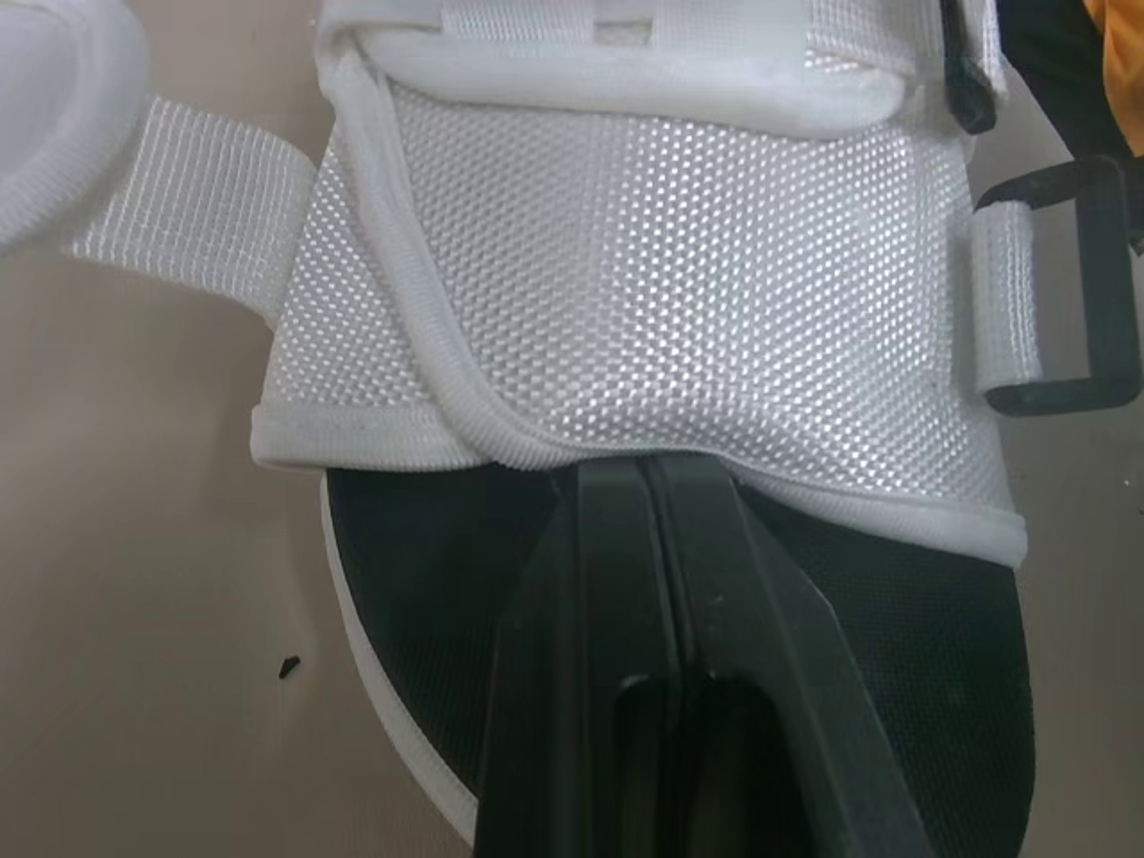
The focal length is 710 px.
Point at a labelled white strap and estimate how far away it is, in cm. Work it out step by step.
Location: (204, 213)
Endpoints: (170, 280), (227, 120)
Apparent size = sqrt((227 - 170)^2 + (280 - 120)^2) = 170 px
Real size ≈ 2.4 cm
Depth = focal length * real size / apparent size = 710 * 2.4 / 170 = 10.0 cm
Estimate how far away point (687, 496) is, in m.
0.071
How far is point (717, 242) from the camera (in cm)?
9.8
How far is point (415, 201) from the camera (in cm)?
10.2
